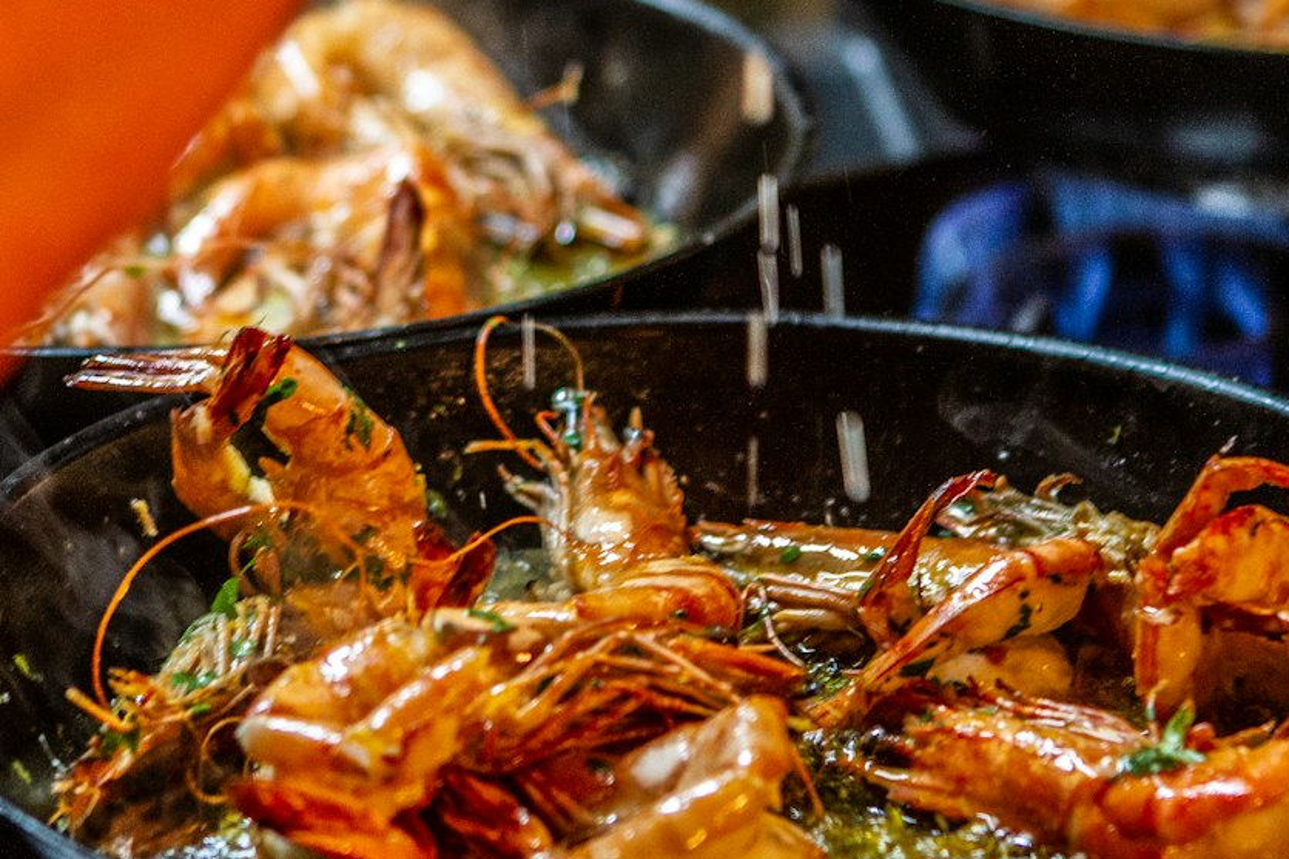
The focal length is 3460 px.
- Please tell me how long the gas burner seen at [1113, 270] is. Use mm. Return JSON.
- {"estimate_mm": 93}
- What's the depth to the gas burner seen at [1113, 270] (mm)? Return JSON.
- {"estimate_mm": 880}
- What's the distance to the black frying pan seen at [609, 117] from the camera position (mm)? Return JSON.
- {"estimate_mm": 958}
